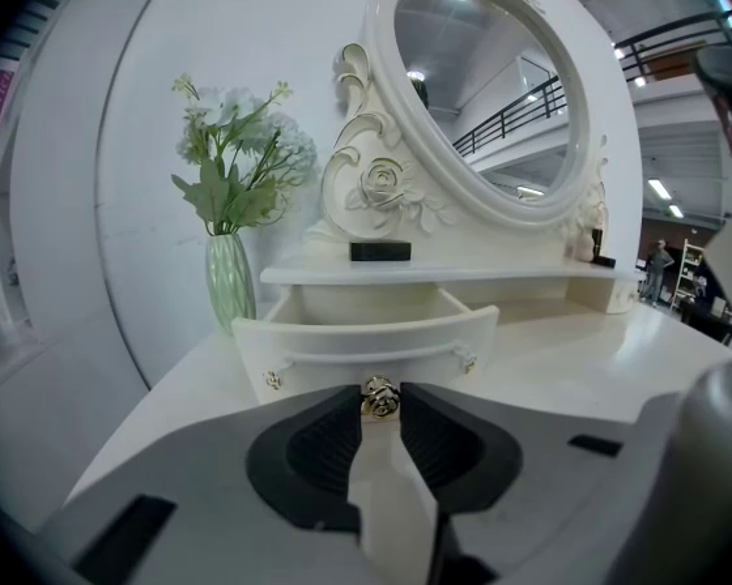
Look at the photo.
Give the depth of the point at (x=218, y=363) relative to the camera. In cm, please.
Roughly 18.0 centimeters from the viewpoint.
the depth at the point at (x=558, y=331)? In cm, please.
Around 20.9 centimeters.
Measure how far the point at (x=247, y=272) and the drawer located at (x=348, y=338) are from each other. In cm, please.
That's roughly 17.8 centimeters.
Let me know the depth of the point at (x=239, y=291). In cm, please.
The point at (x=239, y=291) sits about 20.6 centimeters away.
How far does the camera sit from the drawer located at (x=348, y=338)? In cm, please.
The depth is 10.4 centimeters.
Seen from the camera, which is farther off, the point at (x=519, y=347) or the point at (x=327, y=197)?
That would be the point at (x=327, y=197).
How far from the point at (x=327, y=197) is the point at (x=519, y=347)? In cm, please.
Best guess: 31.1 centimeters.
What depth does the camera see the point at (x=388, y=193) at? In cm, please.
Looks like 23.6 centimeters.
